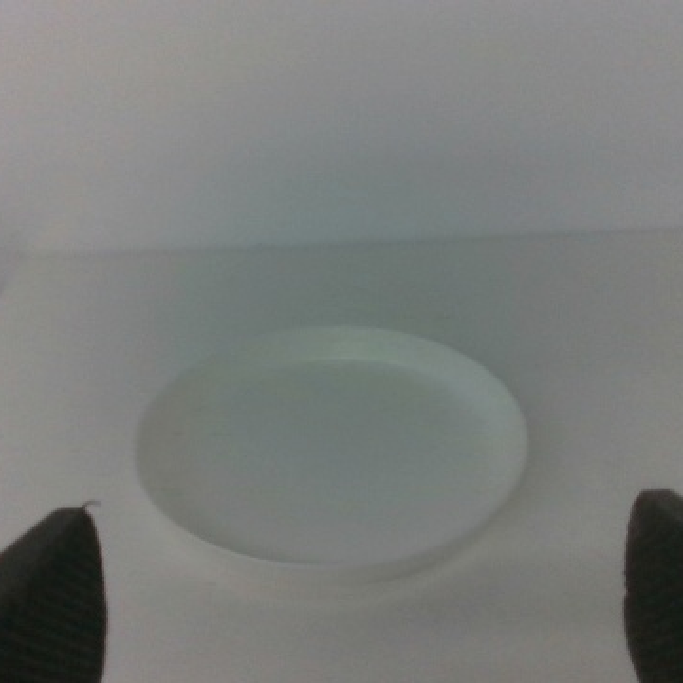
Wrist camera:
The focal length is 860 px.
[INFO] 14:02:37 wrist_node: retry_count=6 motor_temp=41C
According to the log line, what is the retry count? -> The retry count in the log line is 6.
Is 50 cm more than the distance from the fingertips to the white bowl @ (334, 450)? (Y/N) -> Y
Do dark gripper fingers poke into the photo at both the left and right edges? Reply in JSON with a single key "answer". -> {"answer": "yes"}
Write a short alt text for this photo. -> A shallow pale dish-like object rests on a plain light surface in front of a gripper.
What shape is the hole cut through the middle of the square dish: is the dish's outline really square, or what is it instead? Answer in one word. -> Round
